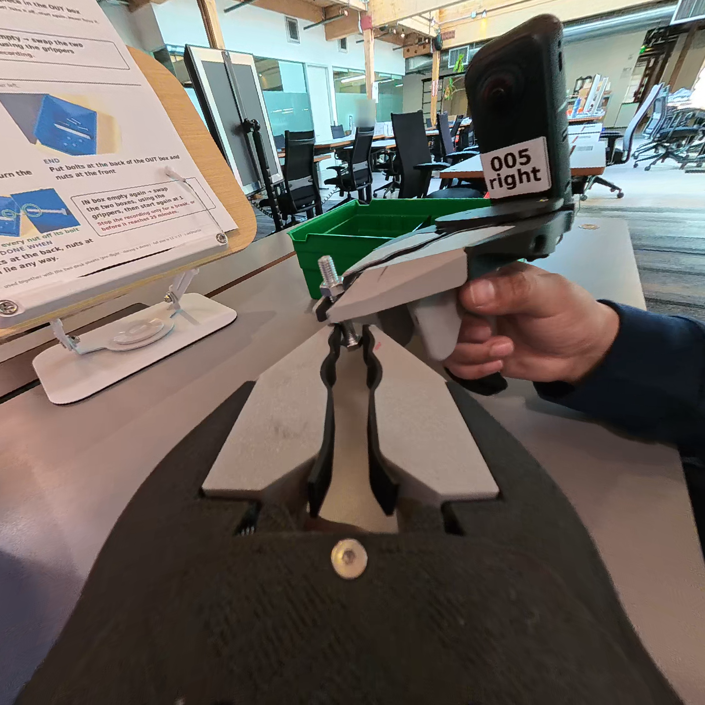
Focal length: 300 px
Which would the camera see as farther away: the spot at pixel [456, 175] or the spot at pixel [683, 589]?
the spot at pixel [456, 175]
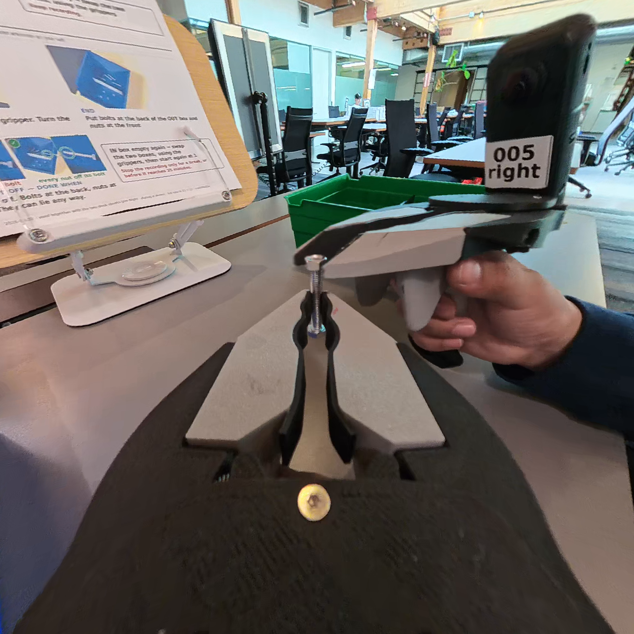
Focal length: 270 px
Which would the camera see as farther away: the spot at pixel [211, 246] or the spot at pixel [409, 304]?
the spot at pixel [211, 246]
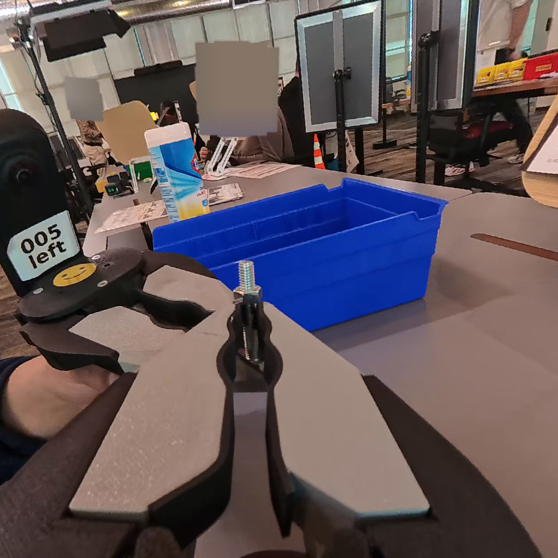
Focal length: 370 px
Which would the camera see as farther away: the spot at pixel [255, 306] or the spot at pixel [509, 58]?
the spot at pixel [509, 58]
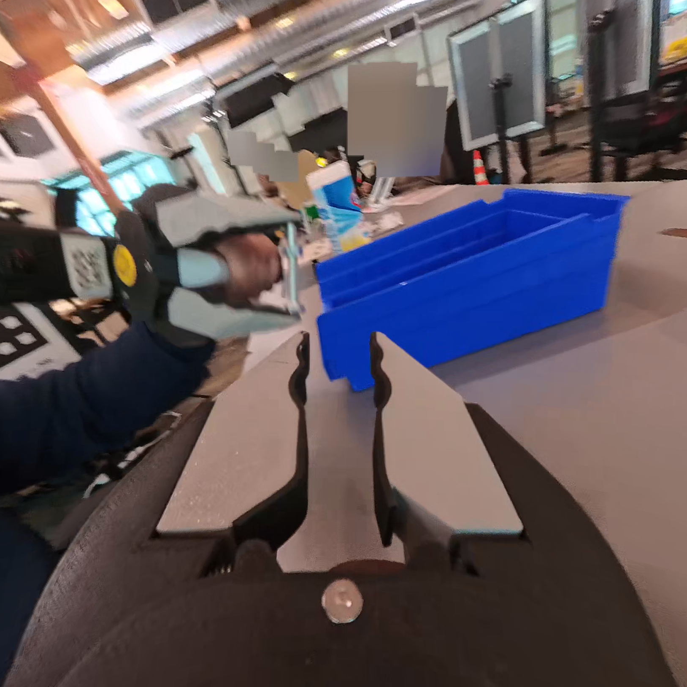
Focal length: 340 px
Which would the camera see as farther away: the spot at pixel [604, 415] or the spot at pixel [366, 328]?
the spot at pixel [366, 328]
